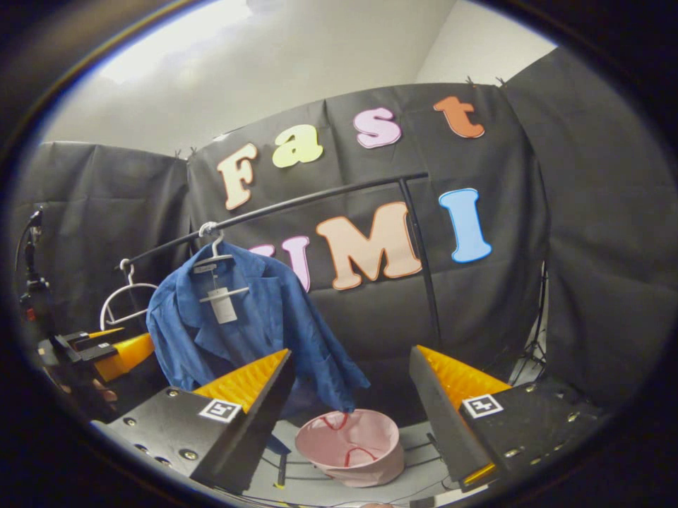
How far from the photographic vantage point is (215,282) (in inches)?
18.81

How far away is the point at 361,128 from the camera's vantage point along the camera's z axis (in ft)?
2.789

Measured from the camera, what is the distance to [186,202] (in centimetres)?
107.0

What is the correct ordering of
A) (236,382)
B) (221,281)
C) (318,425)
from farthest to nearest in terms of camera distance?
(318,425), (221,281), (236,382)

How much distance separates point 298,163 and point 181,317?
2.720ft

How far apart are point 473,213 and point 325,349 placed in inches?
28.46

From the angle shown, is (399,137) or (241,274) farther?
(399,137)

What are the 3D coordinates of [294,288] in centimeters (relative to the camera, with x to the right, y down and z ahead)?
(-11.2, 9.7, 55.7)

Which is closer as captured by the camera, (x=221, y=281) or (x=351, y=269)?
(x=221, y=281)

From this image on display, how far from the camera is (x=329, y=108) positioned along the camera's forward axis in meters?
0.894

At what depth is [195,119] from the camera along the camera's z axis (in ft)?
3.384

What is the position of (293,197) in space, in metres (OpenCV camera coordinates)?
(-0.198, -0.278, 0.936)

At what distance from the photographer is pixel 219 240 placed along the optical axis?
1.603ft

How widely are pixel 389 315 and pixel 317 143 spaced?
0.878 m

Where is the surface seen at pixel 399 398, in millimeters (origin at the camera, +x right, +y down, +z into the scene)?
(272, 768, 822)

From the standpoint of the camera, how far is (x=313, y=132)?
2.939 feet

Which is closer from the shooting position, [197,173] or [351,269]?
[351,269]

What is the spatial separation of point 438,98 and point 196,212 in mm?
1434

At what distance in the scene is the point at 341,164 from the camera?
871 mm

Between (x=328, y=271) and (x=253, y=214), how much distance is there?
0.478m

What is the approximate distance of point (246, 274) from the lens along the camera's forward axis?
0.504 metres

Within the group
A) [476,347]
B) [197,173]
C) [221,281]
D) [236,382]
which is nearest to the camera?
[236,382]

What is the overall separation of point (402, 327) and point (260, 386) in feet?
2.648
